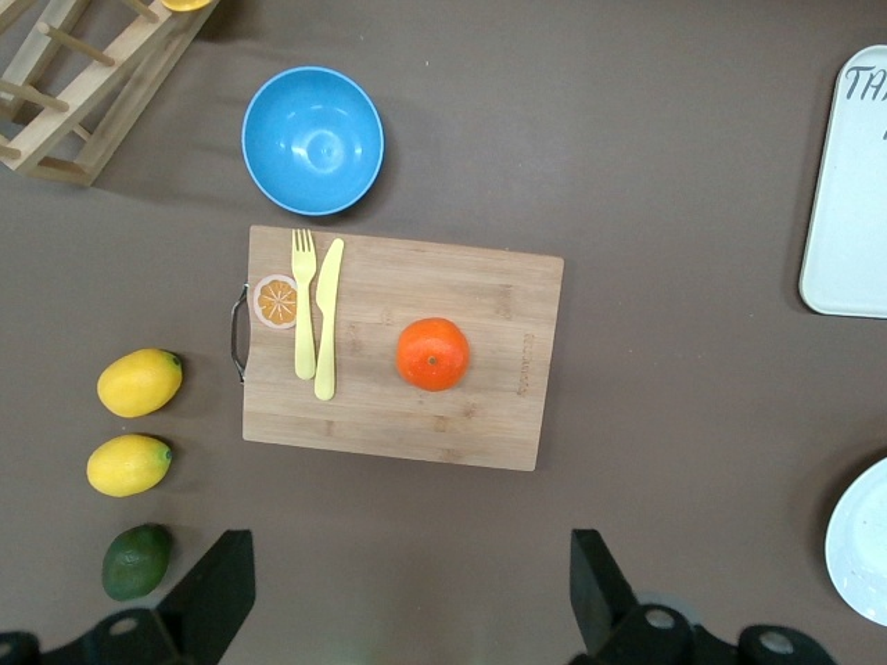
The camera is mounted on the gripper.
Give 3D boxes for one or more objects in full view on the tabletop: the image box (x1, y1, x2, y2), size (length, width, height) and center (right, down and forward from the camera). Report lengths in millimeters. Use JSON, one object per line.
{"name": "blue bowl", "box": [241, 66, 384, 216], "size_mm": [133, 129, 45], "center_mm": [-125, -186, 534]}
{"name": "yellow lemon", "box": [97, 348, 183, 418], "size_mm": [75, 61, 58], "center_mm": [-312, 50, 571]}
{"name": "yellow lemon", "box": [86, 434, 172, 497], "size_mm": [72, 62, 57], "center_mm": [-336, 139, 587]}

